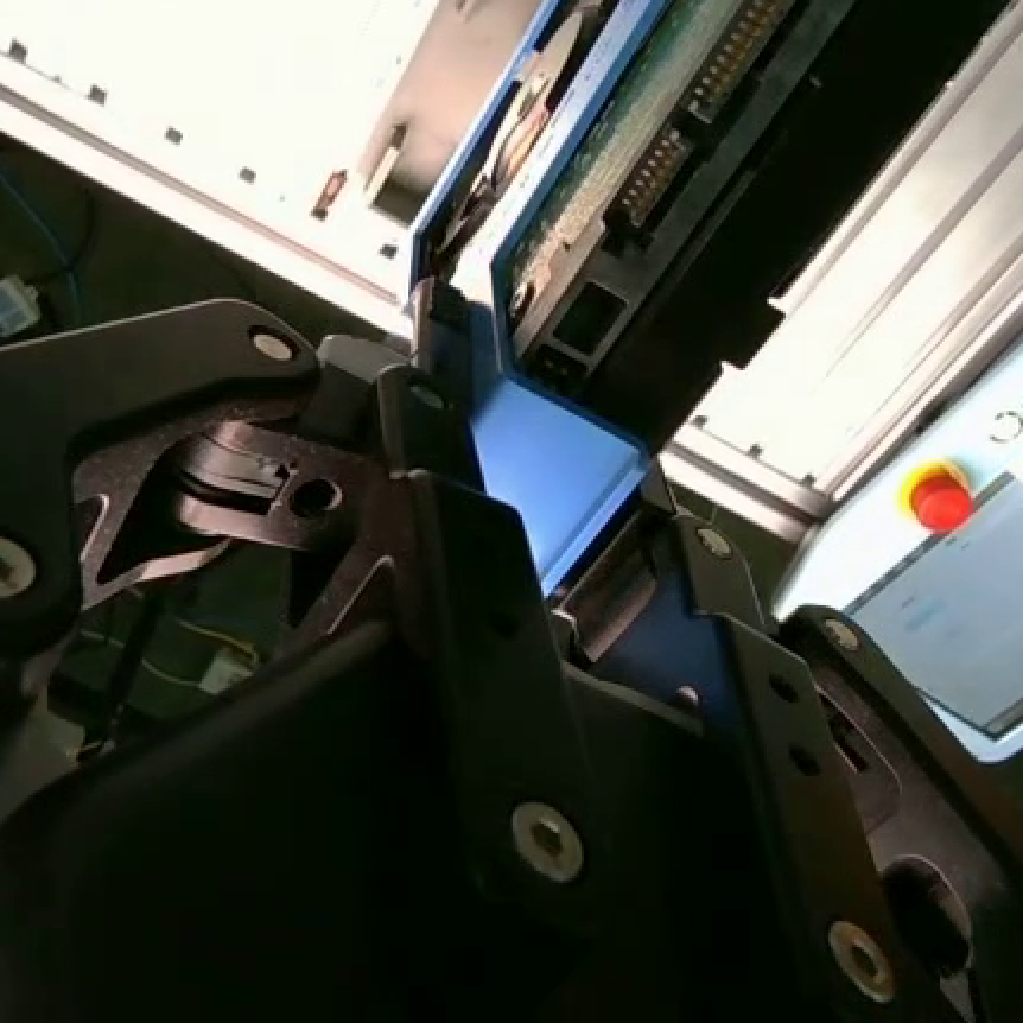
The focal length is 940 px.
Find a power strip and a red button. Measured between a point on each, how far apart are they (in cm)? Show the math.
Power strip: pixel (1, 312), depth ≈ 139.6 cm
Red button: pixel (938, 499), depth ≈ 49.3 cm
Gap in the image plane ≈ 95.1 cm
Depth gap = 139.6 - 49.3 = 90.3 cm
Total distance = sqrt(gap in the image plane^2 + depth gap^2) = sqrt(95.1^2 + 90.3^2) = 131.1 cm
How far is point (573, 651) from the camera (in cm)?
12.5
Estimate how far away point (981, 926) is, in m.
0.09
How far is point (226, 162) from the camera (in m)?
0.47
